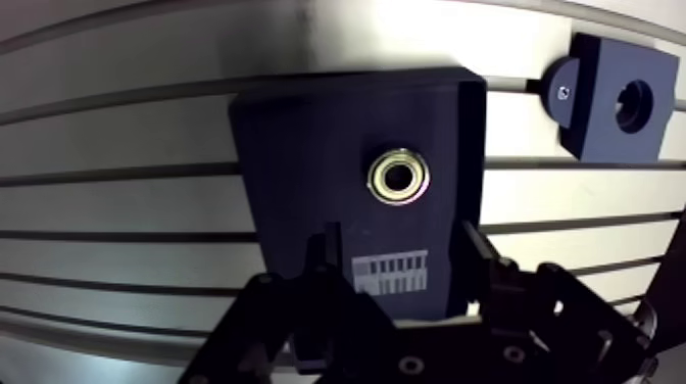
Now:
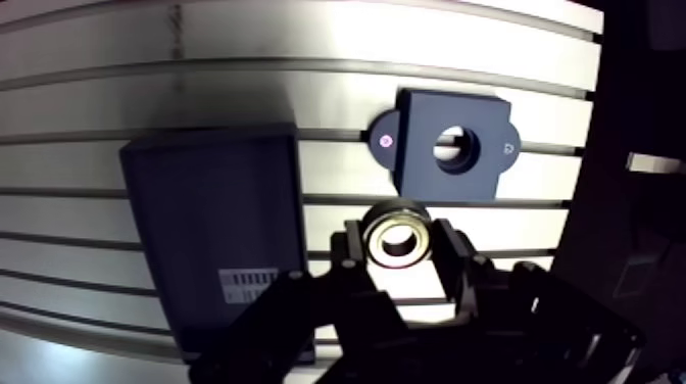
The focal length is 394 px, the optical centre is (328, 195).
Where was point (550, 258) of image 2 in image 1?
[675, 222]
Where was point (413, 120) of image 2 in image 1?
[601, 70]
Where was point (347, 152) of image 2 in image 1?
[516, 105]
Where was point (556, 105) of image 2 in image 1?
out of view
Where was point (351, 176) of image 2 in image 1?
[515, 132]
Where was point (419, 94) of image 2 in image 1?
[606, 40]
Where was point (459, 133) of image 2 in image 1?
[624, 87]
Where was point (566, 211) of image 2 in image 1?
out of view
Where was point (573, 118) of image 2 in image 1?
out of view
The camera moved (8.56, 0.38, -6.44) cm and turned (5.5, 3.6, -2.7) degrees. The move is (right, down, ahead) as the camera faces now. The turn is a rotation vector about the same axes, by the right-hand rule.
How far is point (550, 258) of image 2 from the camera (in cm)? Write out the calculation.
In image 1: (675, 222)
Lens distortion: too large to triangulate
Depth ~ 32.8 cm
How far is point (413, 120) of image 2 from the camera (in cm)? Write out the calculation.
In image 1: (601, 70)
Lens distortion: too large to triangulate
Depth ~ 24.8 cm
